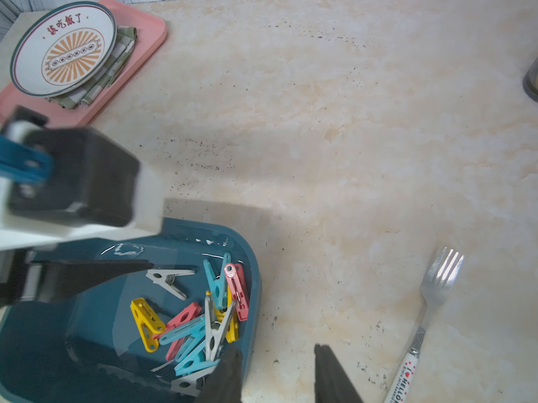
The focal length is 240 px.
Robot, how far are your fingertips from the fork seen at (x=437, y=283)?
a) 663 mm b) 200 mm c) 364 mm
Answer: b) 200 mm
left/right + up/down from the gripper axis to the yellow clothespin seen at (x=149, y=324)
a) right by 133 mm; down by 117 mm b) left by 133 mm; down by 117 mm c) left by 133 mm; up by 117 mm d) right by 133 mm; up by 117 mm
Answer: b) left by 133 mm; down by 117 mm
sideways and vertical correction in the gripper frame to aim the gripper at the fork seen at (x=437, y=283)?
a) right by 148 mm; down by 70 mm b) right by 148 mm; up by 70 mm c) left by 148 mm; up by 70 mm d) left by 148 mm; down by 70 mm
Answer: a) right by 148 mm; down by 70 mm
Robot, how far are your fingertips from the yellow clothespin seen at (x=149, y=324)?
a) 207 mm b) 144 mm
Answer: a) 207 mm
